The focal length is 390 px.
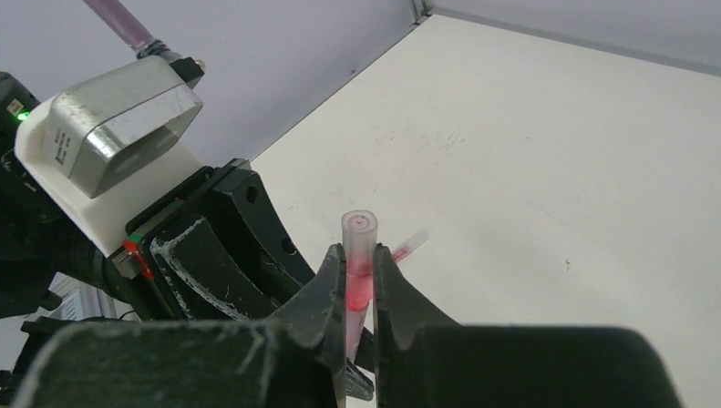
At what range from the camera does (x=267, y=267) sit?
0.189 m

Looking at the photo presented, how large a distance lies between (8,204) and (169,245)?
96 millimetres

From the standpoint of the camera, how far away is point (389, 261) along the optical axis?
12.2 centimetres

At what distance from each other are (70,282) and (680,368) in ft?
2.689

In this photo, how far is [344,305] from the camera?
8.9cm

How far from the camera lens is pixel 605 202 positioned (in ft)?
1.296

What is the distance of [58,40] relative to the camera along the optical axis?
53.2cm

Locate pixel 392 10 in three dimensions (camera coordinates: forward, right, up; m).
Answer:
(0.791, 0.064, 0.389)

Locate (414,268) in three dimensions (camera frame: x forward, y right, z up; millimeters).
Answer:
(433, 59, -71)

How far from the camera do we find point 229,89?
0.696 m

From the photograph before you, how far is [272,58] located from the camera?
2.326ft

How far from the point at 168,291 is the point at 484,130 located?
0.450 m

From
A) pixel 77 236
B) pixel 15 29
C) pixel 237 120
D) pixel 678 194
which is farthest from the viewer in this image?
pixel 237 120

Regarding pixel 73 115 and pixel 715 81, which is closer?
pixel 73 115

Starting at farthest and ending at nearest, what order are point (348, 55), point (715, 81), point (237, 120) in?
point (348, 55)
point (237, 120)
point (715, 81)

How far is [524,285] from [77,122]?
36.9cm

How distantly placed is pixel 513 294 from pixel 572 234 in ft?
0.286

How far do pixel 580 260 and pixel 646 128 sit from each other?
0.605 feet

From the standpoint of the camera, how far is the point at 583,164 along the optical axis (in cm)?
43.2

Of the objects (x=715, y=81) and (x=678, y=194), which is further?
(x=715, y=81)

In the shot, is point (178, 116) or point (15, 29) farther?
point (15, 29)

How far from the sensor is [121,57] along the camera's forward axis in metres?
0.580

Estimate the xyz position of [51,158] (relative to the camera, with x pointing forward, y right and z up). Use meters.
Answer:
(0.136, -0.106, 0.015)
